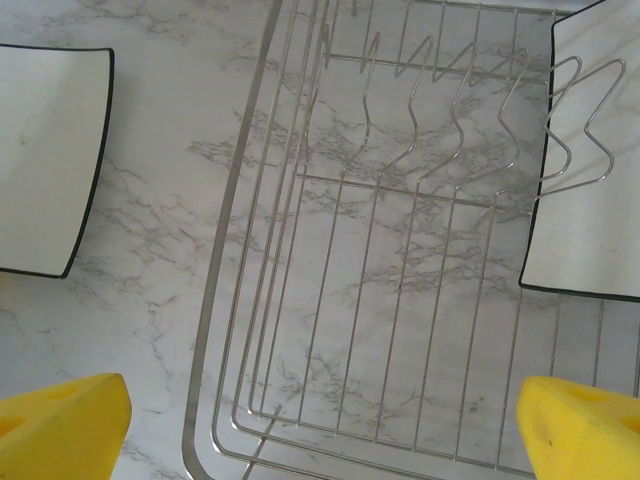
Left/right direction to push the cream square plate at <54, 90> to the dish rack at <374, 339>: right.
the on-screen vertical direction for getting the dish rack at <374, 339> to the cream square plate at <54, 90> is up
